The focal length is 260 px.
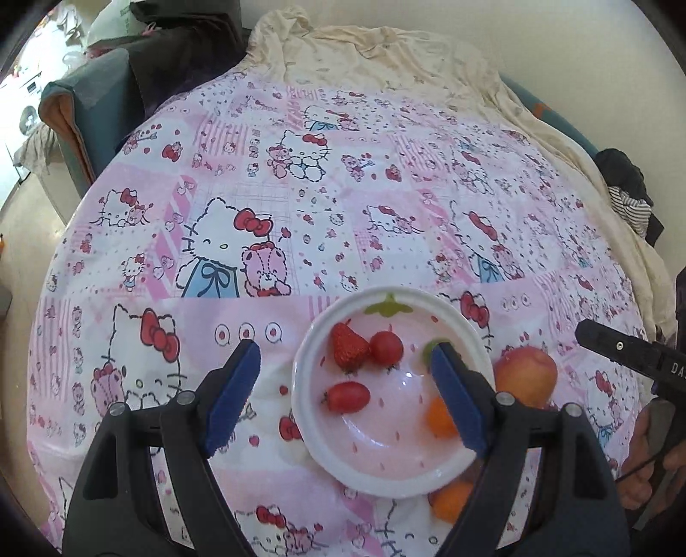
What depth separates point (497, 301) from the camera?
0.289m

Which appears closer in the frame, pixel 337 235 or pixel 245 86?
pixel 337 235

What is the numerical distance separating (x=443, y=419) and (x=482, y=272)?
194 millimetres

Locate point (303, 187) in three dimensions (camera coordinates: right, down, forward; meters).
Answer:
(-0.052, -0.109, 0.318)

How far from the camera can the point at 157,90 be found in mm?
327

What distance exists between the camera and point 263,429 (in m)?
0.178

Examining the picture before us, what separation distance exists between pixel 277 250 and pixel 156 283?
0.402ft

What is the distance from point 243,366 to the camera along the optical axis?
93 mm

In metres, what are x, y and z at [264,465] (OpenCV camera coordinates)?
(-0.060, 0.144, 0.154)

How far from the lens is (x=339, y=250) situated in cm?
27.9

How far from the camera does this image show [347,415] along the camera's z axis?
0.204 meters

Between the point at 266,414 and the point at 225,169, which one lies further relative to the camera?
the point at 225,169

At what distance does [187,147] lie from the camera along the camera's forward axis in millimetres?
275

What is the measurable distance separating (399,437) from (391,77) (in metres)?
1.079

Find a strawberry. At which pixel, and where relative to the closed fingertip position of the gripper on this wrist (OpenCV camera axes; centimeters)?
[348, 348], offset (0.4, 2.6, 8.2)

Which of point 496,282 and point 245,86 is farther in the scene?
point 245,86

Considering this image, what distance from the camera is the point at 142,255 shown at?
0.194m

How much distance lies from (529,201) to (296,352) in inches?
21.58
